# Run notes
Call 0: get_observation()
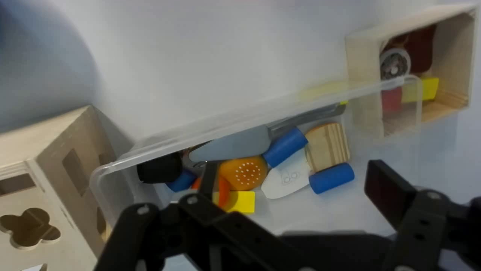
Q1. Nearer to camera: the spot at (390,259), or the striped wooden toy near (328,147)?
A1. The spot at (390,259)

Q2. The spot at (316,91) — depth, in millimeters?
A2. 374 millimetres

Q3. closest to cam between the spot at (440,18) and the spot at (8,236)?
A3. The spot at (8,236)

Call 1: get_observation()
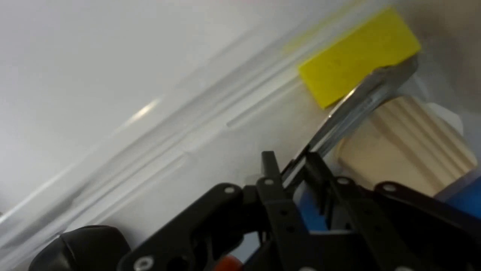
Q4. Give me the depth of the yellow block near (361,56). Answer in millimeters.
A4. 153 millimetres

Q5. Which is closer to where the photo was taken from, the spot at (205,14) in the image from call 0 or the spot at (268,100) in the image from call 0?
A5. The spot at (205,14) in the image from call 0

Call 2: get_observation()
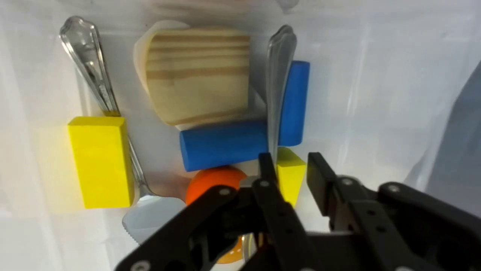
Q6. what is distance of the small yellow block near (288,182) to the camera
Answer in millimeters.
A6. 205 millimetres

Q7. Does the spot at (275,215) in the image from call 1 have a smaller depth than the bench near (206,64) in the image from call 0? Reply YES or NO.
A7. YES

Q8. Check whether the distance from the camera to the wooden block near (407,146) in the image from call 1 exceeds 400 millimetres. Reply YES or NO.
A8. NO

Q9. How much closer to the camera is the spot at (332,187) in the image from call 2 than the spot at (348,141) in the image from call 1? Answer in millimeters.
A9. 37 millimetres

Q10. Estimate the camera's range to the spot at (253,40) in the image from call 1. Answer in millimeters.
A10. 179 millimetres

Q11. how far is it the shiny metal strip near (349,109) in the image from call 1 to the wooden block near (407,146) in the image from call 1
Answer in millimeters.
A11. 45 millimetres

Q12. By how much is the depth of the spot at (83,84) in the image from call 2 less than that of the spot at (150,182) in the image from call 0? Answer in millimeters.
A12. 189 millimetres

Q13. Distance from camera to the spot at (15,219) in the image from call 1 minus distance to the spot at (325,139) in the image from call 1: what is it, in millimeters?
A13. 53 millimetres

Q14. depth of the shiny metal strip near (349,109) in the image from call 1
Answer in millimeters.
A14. 157 millimetres

